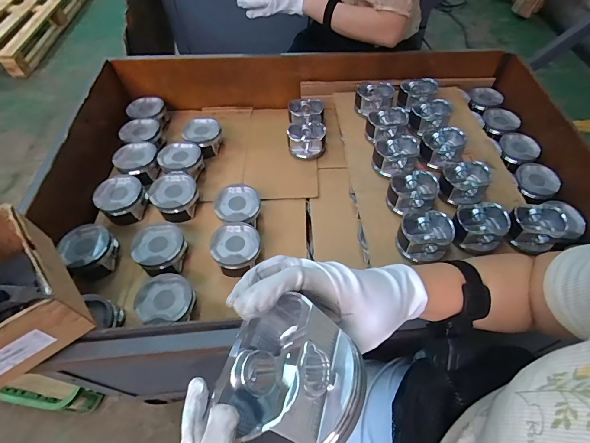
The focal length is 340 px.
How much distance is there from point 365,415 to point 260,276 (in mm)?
351

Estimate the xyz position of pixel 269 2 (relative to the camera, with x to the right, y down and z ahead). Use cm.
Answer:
(-5.9, -53.5, 85.3)

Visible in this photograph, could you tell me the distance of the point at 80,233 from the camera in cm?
69.3

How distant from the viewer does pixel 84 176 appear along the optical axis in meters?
0.803

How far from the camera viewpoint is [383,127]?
2.471 ft

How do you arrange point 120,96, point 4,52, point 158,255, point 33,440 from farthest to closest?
1. point 4,52
2. point 33,440
3. point 120,96
4. point 158,255

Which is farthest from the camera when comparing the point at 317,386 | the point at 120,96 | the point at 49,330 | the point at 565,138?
the point at 120,96

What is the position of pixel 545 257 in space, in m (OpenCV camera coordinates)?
(0.269, 0.038, 0.345)

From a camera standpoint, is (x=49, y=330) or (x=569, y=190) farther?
(x=569, y=190)

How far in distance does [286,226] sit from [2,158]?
158.6 cm

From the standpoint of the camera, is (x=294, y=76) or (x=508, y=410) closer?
(x=508, y=410)

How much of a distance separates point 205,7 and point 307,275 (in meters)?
1.449

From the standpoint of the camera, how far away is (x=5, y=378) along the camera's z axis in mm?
444

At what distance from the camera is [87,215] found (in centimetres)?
79.6

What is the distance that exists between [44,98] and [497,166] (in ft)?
7.362

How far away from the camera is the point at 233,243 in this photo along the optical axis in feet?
2.187

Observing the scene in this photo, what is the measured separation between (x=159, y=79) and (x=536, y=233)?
941 millimetres

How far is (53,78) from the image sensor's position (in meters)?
1.964

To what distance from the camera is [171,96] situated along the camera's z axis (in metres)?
0.976

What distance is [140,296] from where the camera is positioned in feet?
1.993

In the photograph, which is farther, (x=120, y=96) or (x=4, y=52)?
(x=4, y=52)

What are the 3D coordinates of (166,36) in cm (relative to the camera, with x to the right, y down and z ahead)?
(-49.6, -72.5, 141.0)

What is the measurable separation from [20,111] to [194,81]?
5.299 ft
